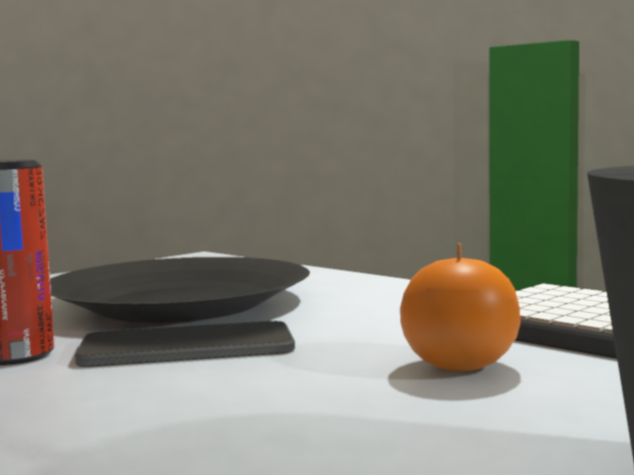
distance camera the plate located at <176, 286>
Answer:
840 mm.
Compute the depth of the spot at <621, 356> in camera coordinates.
Answer:
344 mm.
If I'm looking through this camera, how far away is the spot at <614, 213>?
Answer:
322 mm.
Next, the distance between the spot at <241, 326> and the plate located at <176, 286>.
Answer:
205 mm.
When you look at this picture and think about how far things are from the camera, which would you say is nearer, the can located at <6, 260> or the spot at <217, 402>?
Answer:
The spot at <217, 402>.
Does the spot at <424, 316> lie farther from the camera than the phone located at <184, 343>?
Answer:
No.
Quick one: depth of the spot at <149, 352>?
Answer:
588 mm.
